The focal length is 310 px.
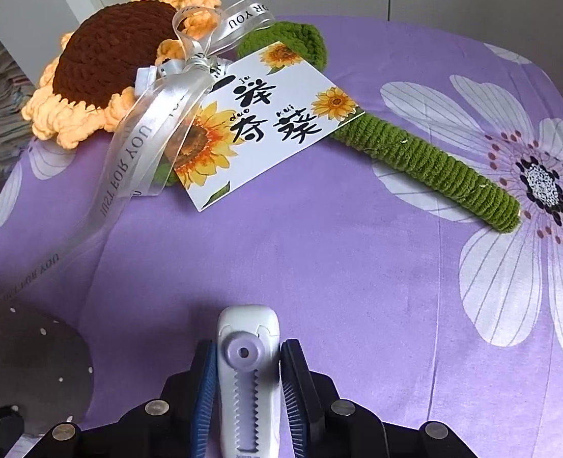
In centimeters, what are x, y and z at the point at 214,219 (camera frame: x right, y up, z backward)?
(-3.8, 0.6, -17.7)

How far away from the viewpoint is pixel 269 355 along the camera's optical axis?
0.111 metres

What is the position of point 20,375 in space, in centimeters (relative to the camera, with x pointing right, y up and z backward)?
(-11.2, -6.1, -8.9)

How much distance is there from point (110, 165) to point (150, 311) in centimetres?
8.7

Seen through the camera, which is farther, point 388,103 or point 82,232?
point 388,103

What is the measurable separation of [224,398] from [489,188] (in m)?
0.172

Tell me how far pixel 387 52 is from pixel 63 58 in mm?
289

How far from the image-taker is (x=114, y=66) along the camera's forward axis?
0.192 meters

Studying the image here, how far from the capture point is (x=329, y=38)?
265mm

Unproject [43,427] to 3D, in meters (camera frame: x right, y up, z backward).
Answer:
(-0.115, -0.094, -0.096)

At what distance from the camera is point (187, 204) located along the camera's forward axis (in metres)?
0.184

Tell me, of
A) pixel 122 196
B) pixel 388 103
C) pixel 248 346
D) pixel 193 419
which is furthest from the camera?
pixel 388 103

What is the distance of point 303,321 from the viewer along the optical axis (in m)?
0.145

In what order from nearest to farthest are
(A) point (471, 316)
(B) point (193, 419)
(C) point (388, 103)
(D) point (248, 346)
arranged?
(B) point (193, 419) < (D) point (248, 346) < (A) point (471, 316) < (C) point (388, 103)

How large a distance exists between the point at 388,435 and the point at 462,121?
0.220 m

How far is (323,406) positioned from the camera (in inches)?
2.98

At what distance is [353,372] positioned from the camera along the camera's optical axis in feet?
0.429

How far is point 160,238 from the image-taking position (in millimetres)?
175

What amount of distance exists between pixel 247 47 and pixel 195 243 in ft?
0.492

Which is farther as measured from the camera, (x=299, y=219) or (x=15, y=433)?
(x=299, y=219)

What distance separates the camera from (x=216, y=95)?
185 millimetres

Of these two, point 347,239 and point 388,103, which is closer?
point 347,239

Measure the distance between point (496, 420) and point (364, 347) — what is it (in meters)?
0.086
